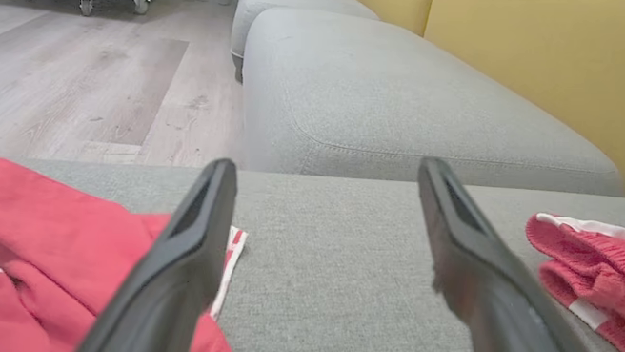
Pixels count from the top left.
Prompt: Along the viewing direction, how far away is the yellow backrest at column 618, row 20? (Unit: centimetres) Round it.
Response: 80 centimetres from the camera.

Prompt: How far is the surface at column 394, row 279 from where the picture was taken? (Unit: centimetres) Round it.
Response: Close to 30 centimetres.

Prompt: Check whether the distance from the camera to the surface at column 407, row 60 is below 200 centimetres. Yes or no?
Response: Yes

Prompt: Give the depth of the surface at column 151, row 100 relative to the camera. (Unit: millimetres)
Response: That's 1490 millimetres.

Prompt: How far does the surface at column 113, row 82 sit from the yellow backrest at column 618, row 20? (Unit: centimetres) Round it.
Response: approx 147 centimetres

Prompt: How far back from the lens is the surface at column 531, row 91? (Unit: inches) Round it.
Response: Close to 40 inches.

